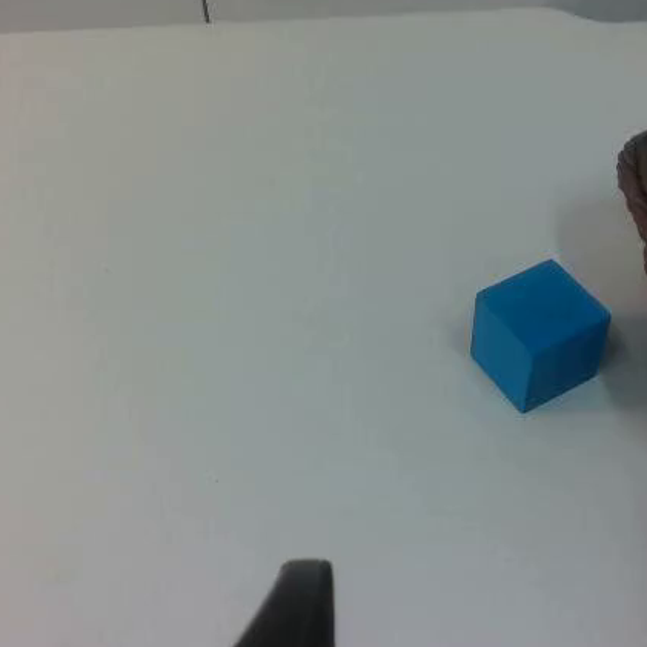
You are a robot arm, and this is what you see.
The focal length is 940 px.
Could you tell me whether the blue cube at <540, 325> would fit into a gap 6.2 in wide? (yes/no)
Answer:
yes
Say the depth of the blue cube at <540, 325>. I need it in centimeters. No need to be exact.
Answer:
about 46 cm
